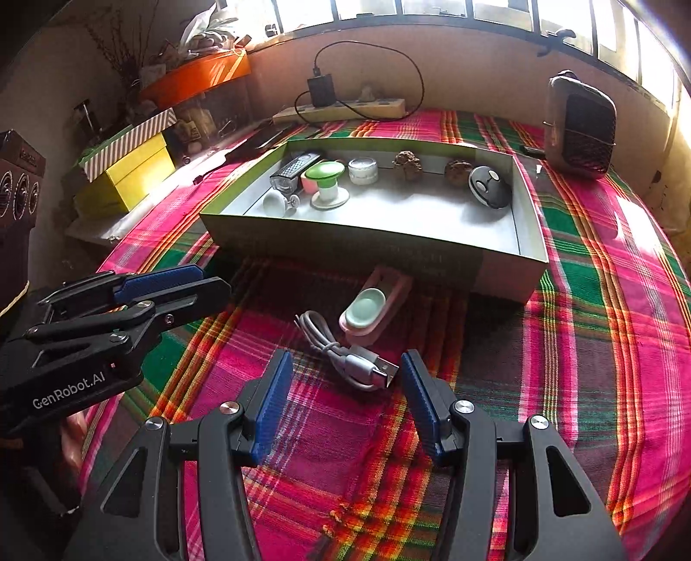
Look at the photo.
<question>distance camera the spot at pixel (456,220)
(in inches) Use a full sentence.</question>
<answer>From the viewpoint of this photo, the spot at pixel (456,220) is 7.3 in away.</answer>
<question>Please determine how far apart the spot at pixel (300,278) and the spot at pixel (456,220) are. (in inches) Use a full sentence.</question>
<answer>The direct distance between the spot at pixel (300,278) and the spot at pixel (456,220) works out to 4.9 in.</answer>
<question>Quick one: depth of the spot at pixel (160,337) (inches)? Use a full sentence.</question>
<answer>The spot at pixel (160,337) sits 3.7 in from the camera.</answer>
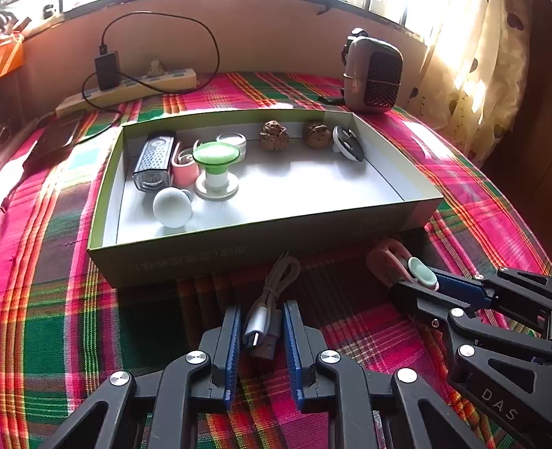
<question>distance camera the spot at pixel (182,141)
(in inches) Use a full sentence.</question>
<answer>From the viewpoint of this photo, the spot at pixel (182,141) is 8.6 in away.</answer>
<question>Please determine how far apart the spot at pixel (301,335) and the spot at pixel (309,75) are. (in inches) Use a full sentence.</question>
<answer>The direct distance between the spot at pixel (301,335) and the spot at pixel (309,75) works out to 23.6 in.</answer>
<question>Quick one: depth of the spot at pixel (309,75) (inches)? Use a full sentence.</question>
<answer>The spot at pixel (309,75) sits 20.9 in from the camera.</answer>
